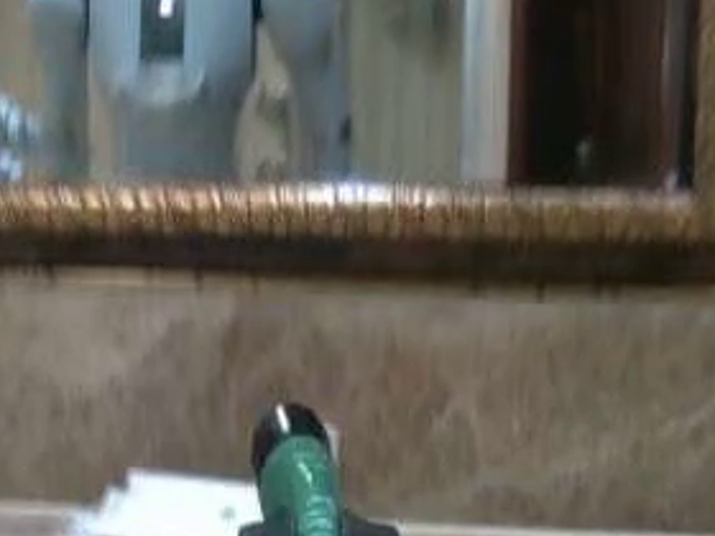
[request] How far apart, point to point, are point <430, 220> and point <698, 95>? Answer in mm.
[reply] 190
[request] Point <72, 213> is how far from the camera? Answer in mm.
[reply] 558
[request] For my depth test, please say which of point <49, 24> and point <238, 432> is the farther object.
[reply] point <49, 24>
